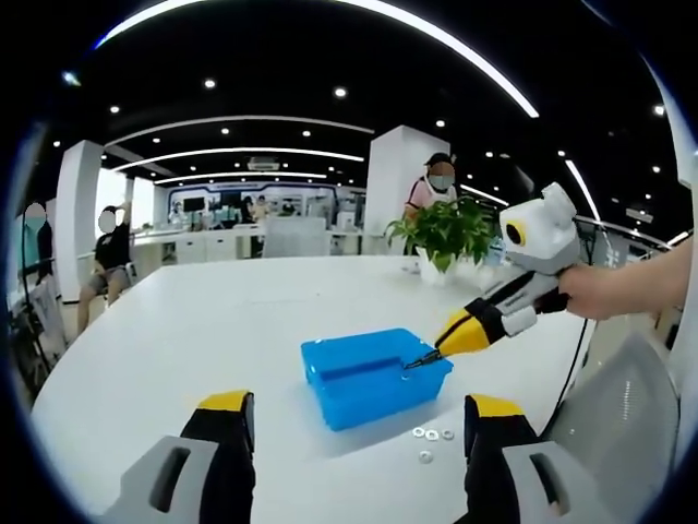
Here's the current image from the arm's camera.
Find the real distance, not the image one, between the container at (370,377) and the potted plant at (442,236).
Around 57.0 cm
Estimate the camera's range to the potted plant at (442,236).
Around 72.9 cm
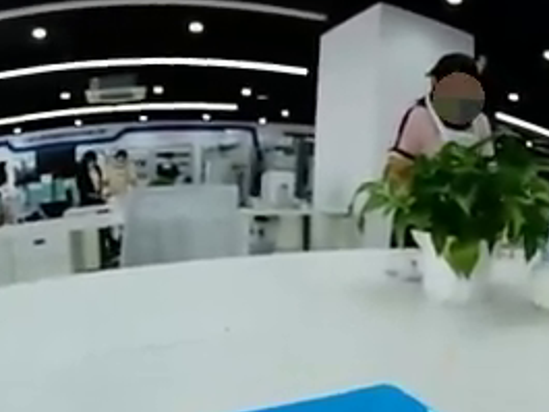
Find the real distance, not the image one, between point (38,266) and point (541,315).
Around 252.6 cm
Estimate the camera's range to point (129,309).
Around 72.6 cm
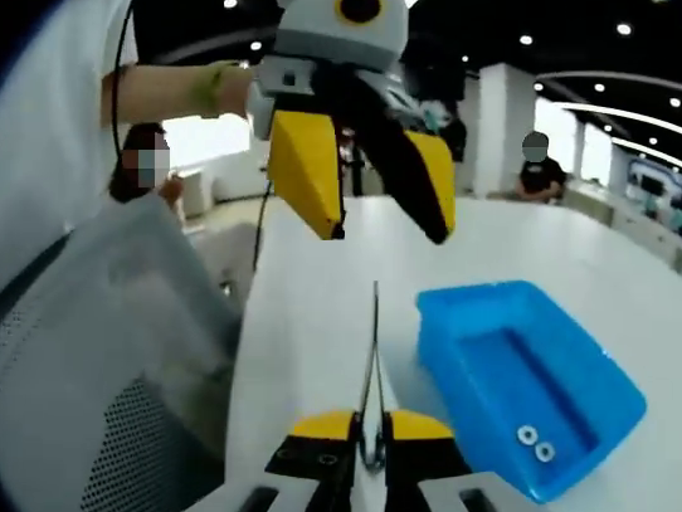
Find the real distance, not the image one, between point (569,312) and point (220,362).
Around 39.0 cm
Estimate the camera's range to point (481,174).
Around 357.8 cm
